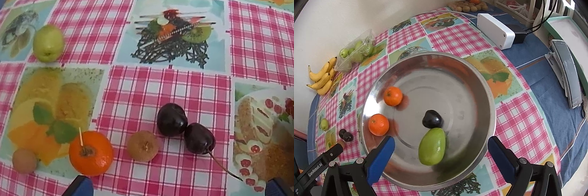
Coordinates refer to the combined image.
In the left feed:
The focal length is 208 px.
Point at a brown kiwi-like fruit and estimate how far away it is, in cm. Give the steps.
Location: (142, 146)
Opposite edges: (131, 157), (154, 134)
Size in pixels = sqrt((154 - 131)**2 + (157 - 134)**2) = 33 px
Physical size ~ 2.6 cm
Depth = focal length * physical size / size in pixels = 208 * 2.6 / 33 = 16.4 cm
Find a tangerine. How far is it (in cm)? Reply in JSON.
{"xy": [91, 154], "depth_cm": 14.5}
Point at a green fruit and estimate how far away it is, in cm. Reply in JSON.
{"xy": [48, 43], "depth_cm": 18.1}
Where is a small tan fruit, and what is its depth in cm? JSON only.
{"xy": [24, 161], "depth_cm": 15.0}
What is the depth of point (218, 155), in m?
0.178
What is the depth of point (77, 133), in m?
0.181
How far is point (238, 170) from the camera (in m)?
0.173
